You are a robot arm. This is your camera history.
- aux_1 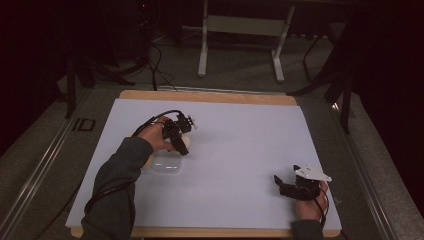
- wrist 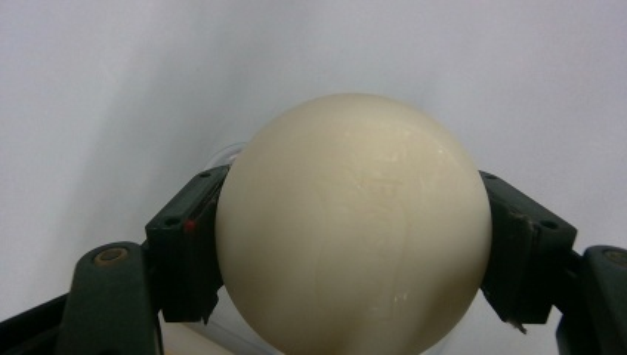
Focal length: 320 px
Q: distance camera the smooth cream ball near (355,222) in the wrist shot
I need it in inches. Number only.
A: 2.7
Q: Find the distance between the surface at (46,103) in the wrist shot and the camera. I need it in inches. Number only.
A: 6.4
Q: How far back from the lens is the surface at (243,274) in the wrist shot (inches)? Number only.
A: 3.0
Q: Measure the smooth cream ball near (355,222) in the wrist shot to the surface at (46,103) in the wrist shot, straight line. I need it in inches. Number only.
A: 7.0
